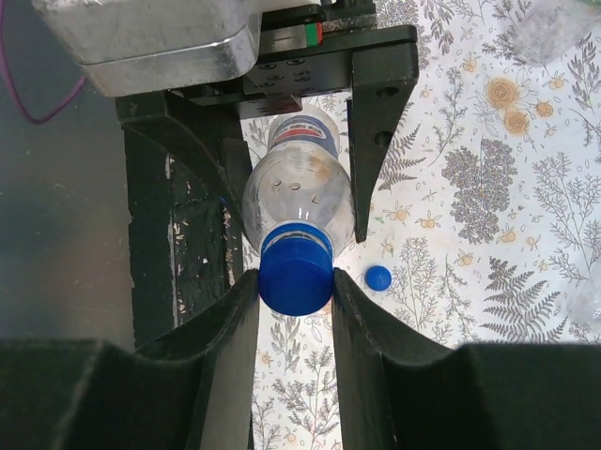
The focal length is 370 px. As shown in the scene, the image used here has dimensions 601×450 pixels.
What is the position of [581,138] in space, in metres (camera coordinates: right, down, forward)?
(0.343, -0.111, 0.445)

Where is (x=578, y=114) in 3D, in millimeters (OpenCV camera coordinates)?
(341, -141, 448)

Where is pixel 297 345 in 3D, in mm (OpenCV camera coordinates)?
(-4, 139, 441)

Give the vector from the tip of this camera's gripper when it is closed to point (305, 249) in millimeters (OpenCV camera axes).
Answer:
(3, -11, -10)

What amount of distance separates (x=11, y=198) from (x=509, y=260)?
63.3cm

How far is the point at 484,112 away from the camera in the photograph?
0.454 m

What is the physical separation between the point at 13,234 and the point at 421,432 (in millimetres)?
578

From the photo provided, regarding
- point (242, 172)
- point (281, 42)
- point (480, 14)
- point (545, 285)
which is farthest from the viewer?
point (480, 14)

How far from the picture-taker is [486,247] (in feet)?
1.442

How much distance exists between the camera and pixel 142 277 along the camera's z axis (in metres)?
0.458

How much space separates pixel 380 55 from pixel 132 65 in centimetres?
7.7

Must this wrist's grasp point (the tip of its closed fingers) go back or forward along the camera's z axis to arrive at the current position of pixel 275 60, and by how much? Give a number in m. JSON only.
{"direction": "back", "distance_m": 0.025}

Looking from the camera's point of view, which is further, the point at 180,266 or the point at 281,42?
the point at 180,266

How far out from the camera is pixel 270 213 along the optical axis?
17.2 centimetres

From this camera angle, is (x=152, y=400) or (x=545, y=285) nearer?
(x=152, y=400)

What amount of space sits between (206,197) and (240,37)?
405 mm

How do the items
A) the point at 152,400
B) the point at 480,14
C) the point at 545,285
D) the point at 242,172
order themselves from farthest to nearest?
the point at 480,14 → the point at 545,285 → the point at 242,172 → the point at 152,400

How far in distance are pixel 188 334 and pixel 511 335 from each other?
453mm

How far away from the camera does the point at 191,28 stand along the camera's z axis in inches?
2.95

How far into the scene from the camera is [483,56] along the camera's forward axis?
1.510ft

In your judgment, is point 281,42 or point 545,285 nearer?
point 281,42

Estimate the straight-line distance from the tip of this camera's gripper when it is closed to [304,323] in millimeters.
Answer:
309

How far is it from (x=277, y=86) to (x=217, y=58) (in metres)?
0.079

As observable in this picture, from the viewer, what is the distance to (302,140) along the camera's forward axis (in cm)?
20.8

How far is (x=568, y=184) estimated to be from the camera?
1.447 ft

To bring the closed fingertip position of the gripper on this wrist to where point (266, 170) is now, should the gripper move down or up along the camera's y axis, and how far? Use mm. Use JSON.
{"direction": "up", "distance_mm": 49}

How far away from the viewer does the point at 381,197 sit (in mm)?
451
